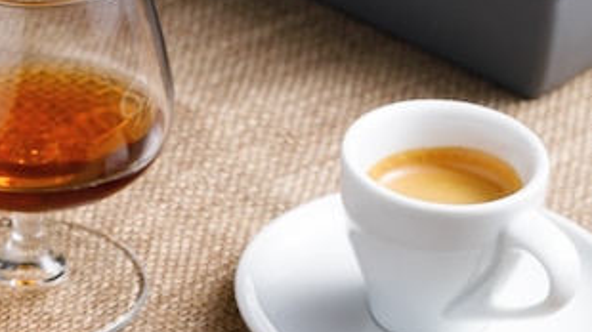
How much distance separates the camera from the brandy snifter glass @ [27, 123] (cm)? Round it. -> 80 centimeters
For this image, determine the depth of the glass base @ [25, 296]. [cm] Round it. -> 83 centimeters
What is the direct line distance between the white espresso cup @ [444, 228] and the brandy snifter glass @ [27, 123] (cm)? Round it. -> 13 centimeters
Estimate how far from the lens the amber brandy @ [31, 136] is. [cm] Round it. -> 80 centimeters
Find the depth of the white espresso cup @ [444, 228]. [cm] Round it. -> 77 centimeters
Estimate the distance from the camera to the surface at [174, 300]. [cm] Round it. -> 83 centimeters
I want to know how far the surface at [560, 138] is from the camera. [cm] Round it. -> 91 centimeters
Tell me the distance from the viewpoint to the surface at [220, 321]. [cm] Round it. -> 82 centimeters
